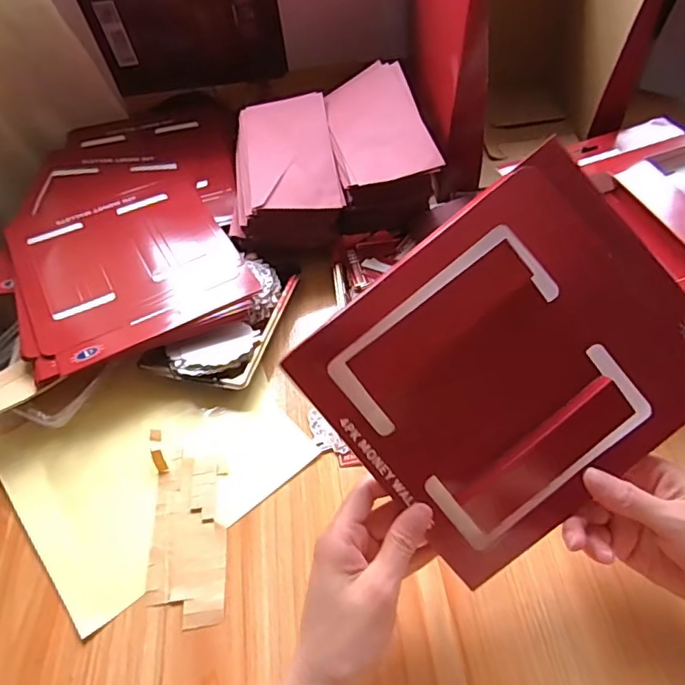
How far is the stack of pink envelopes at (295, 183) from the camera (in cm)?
60.4
